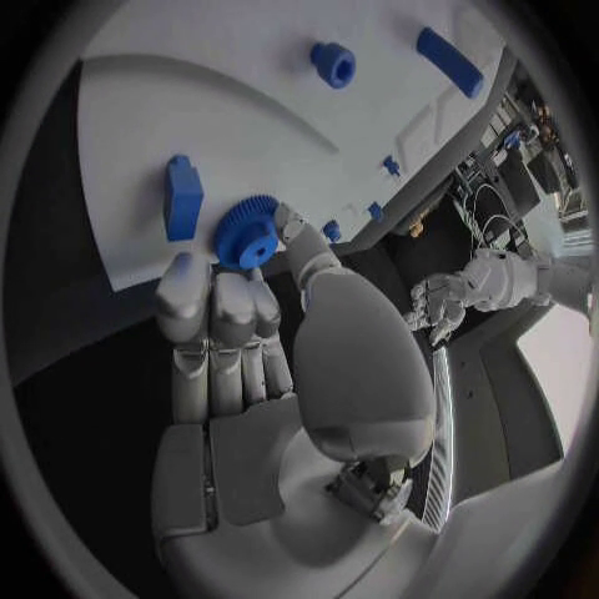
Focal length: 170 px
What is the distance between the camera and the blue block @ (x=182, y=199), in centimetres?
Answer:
4.9
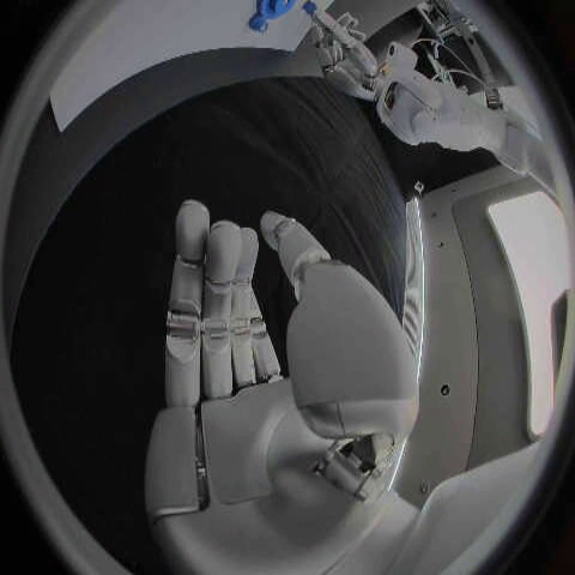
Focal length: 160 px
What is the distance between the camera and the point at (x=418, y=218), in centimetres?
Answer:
204.3
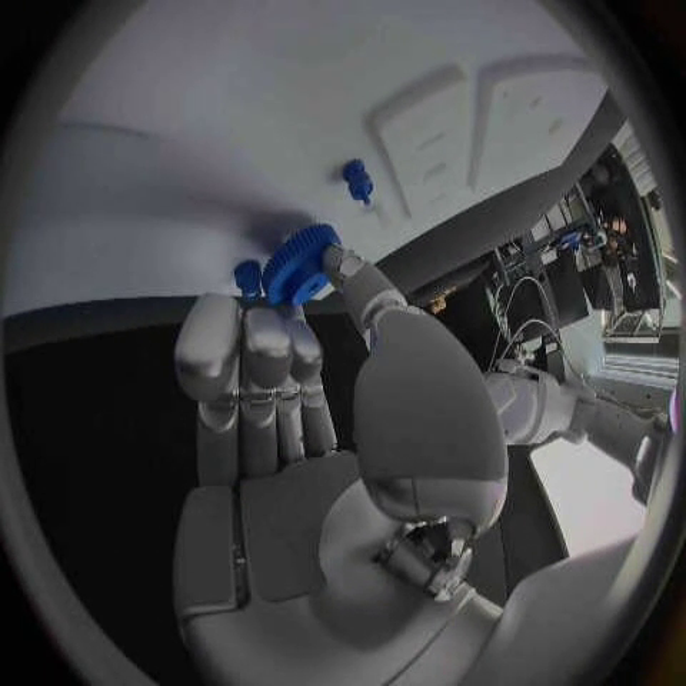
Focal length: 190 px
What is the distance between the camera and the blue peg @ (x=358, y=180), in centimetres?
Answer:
9.1
